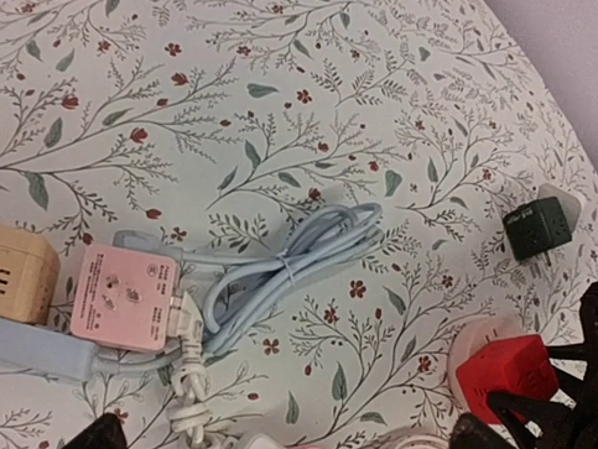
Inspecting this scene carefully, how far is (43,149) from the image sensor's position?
307mm

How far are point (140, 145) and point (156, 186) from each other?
1.63 inches

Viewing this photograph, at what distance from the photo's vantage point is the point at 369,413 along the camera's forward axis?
32.9cm

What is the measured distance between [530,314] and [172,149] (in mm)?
421

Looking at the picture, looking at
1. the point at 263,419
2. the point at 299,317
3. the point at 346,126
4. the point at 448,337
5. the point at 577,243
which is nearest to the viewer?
the point at 263,419

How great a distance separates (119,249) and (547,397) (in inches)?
13.87

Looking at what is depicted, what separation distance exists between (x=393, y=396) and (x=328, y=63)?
1.151 ft

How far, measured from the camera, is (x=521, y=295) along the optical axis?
17.23 inches

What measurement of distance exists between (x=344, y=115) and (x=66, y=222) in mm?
289

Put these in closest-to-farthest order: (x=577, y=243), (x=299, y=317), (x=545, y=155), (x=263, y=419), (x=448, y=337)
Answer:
(x=263, y=419)
(x=299, y=317)
(x=448, y=337)
(x=577, y=243)
(x=545, y=155)

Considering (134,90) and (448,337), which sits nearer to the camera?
(134,90)

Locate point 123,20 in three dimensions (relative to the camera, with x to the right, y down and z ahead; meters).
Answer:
(-0.182, -0.213, 0.379)

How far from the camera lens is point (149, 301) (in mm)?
244

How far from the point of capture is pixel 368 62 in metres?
0.475

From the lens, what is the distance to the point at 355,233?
1.085 feet

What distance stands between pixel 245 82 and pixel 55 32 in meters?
0.206

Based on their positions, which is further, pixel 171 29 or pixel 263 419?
pixel 171 29

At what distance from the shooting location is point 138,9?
0.390 metres

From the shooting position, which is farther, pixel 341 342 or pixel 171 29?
pixel 171 29

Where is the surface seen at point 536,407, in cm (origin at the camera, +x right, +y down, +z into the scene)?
(17.0, 13.0, 24.9)

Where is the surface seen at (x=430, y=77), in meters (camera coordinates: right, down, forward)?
(0.171, -0.191, 0.509)

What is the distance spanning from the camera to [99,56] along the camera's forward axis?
0.355 meters

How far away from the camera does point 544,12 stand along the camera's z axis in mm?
634
